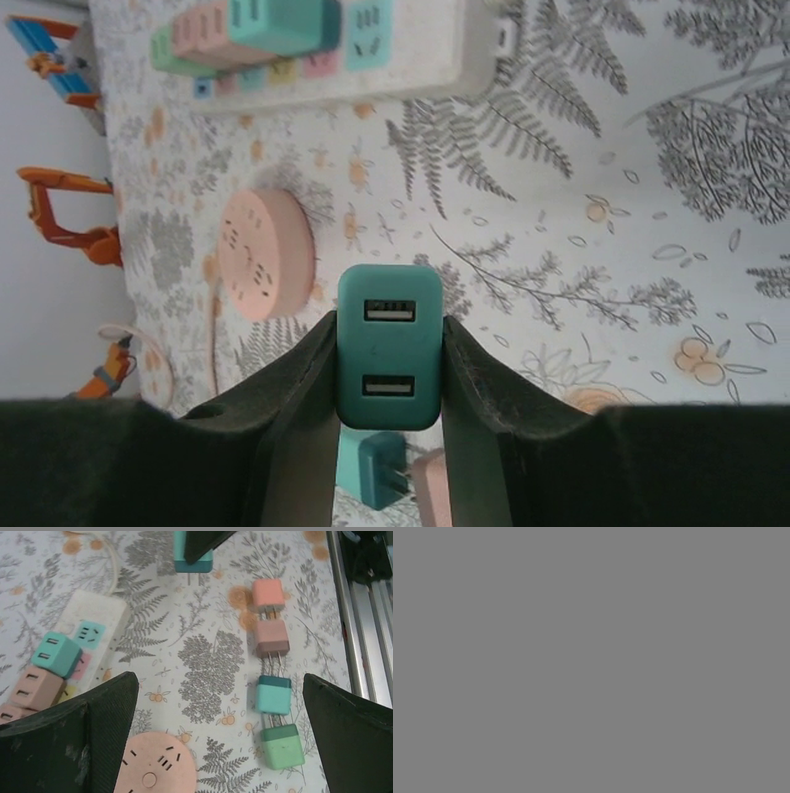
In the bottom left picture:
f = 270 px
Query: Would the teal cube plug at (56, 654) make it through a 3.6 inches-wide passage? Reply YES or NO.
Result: YES
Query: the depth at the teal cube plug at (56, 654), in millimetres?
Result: About 287 millimetres
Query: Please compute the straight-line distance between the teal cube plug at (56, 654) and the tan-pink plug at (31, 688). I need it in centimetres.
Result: About 4.2 centimetres
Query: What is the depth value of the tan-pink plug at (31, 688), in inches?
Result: About 10.7 inches
